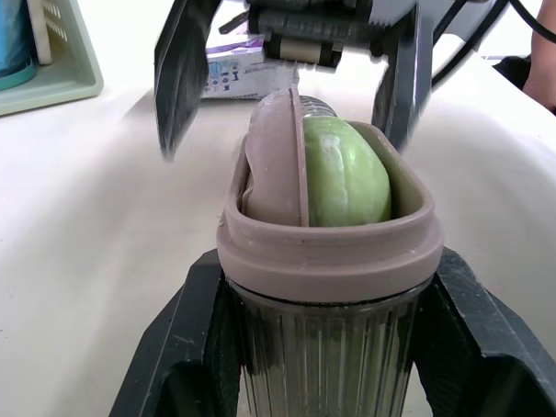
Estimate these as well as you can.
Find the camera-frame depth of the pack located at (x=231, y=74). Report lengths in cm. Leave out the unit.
30.1
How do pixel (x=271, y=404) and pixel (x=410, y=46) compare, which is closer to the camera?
pixel (x=271, y=404)
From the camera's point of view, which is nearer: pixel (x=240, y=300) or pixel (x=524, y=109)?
pixel (x=240, y=300)
